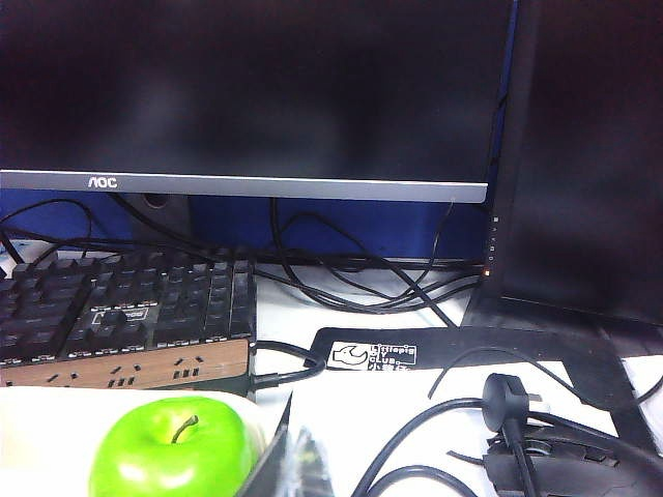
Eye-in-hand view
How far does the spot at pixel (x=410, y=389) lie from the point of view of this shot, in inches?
14.4 inches
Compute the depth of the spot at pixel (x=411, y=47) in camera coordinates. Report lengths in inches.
13.5 inches
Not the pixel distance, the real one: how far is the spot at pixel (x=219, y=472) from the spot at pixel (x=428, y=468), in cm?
14.0 centimeters
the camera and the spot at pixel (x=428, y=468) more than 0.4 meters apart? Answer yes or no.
no
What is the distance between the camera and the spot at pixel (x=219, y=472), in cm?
21.7 centimeters
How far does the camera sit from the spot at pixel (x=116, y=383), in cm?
31.8 centimeters
